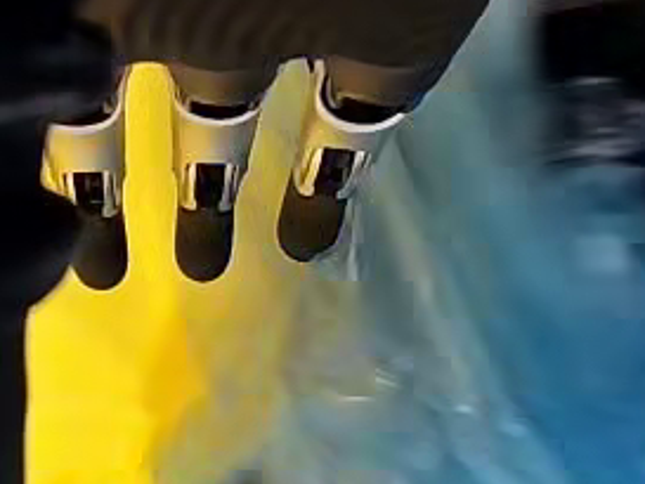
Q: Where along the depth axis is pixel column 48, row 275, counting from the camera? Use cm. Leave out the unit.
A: 5.8
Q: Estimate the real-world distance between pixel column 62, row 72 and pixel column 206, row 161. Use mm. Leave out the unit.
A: 89
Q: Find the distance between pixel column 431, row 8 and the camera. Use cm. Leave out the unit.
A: 8.3
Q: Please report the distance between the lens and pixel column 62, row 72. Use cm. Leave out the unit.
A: 5.6
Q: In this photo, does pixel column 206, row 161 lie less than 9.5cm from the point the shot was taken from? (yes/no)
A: no
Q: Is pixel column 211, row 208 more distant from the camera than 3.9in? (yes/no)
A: yes
